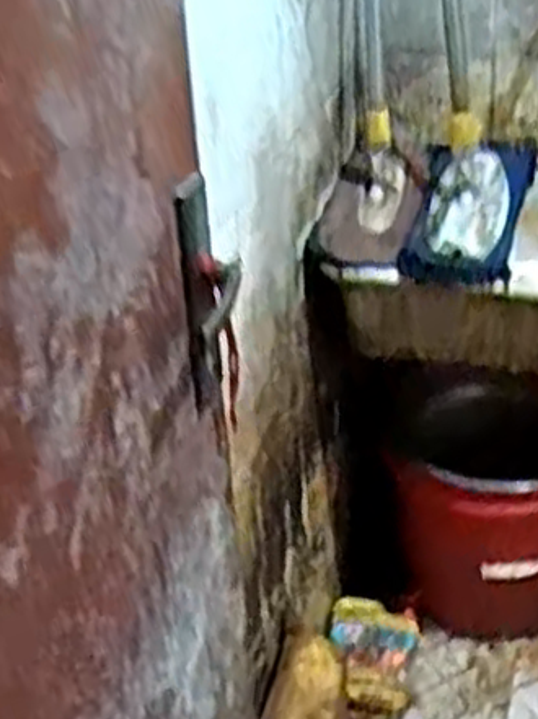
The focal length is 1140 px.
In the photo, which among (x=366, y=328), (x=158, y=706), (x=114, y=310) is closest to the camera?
(x=114, y=310)

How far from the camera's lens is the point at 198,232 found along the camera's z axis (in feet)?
2.978

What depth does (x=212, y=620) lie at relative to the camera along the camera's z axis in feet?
3.217

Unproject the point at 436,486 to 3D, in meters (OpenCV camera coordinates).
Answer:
(0.250, 0.190, 1.704)

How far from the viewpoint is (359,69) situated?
5.733ft

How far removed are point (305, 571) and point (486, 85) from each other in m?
0.822

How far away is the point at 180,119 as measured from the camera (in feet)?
2.820

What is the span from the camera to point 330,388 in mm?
1765

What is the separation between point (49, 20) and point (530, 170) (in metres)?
1.309

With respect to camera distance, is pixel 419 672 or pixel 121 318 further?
pixel 419 672

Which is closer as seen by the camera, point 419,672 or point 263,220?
point 263,220

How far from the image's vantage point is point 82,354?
2.367ft

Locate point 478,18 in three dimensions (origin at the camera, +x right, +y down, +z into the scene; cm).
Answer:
(32.6, -53.0, 177.2)

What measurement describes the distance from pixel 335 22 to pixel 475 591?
0.871 m

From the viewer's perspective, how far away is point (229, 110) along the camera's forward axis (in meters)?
1.201

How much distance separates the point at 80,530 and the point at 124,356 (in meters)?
0.125

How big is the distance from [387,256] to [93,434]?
93.2 cm

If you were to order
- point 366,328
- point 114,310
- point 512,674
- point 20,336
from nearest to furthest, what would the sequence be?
point 20,336 → point 114,310 → point 366,328 → point 512,674

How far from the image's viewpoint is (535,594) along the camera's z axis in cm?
182.5

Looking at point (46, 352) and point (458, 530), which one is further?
point (458, 530)

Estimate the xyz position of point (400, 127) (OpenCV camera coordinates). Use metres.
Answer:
(0.219, -0.387, 1.903)

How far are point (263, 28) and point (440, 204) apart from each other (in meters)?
0.433

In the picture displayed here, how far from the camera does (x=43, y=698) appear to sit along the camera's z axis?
27.59 inches
